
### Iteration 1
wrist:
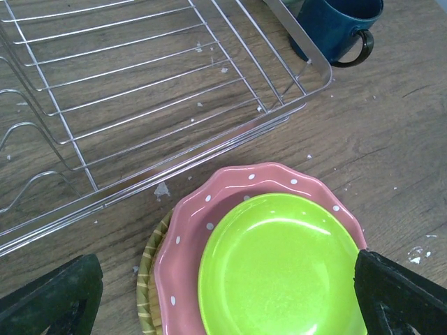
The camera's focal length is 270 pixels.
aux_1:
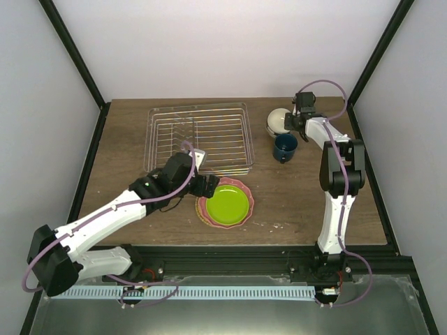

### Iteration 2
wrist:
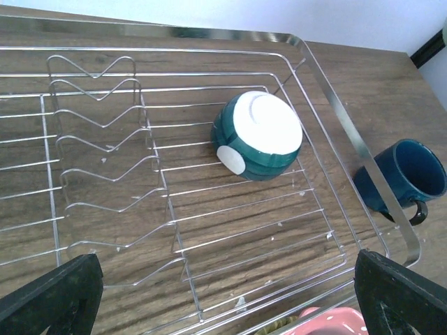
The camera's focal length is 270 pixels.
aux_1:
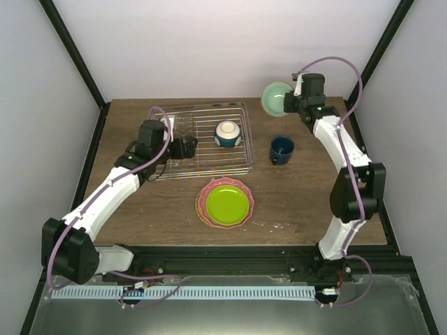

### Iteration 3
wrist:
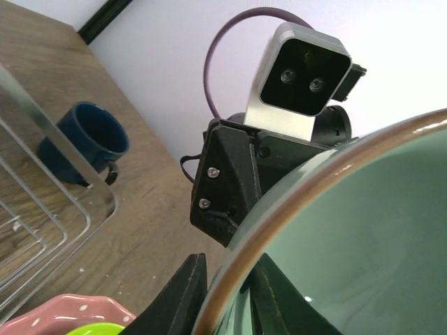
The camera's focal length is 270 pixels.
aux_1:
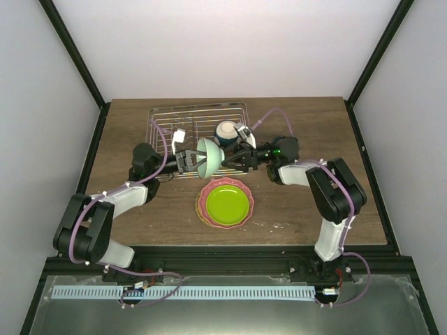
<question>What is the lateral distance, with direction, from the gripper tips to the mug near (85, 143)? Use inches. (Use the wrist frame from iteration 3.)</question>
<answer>left 7.0</answer>
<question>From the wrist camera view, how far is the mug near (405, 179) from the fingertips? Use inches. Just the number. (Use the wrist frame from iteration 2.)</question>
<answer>13.5</answer>
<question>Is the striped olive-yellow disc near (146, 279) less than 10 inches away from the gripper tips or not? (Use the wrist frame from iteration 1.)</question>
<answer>Yes.</answer>
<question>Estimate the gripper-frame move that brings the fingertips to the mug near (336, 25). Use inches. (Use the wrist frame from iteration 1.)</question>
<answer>right 5.1, up 3.6, forward 11.4</answer>
